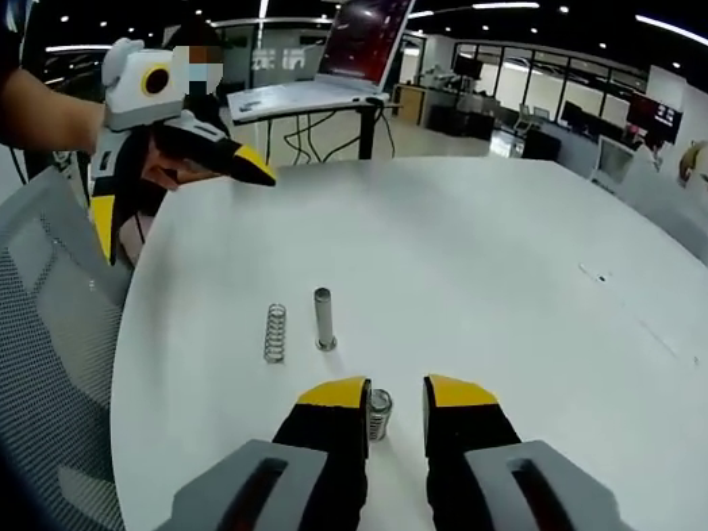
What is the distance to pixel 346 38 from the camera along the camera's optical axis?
492 mm

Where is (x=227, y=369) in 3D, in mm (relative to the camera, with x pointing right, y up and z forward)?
(-102, -82, 201)

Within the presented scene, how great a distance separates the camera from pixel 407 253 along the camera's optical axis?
331mm

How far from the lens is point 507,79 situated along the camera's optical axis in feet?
14.340

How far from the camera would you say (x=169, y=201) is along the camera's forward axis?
424 mm

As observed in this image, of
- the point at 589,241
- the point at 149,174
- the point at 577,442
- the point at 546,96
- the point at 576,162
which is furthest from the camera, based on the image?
the point at 546,96

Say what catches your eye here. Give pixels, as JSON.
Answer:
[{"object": "sprung pin", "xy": [377, 412]}]

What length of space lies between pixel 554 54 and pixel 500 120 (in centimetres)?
200.7

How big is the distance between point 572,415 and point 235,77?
605.8 centimetres

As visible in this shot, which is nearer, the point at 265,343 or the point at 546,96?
the point at 265,343

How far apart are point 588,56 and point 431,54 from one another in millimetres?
3344

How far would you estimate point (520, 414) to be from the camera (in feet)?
0.560

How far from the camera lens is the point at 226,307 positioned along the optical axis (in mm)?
252

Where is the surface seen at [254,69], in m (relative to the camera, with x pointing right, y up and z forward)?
(-2.030, 3.681, 4.319)

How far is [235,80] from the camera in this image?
14.133ft

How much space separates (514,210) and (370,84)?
0.341 meters

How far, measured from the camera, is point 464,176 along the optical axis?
0.568 meters

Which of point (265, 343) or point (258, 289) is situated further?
point (258, 289)
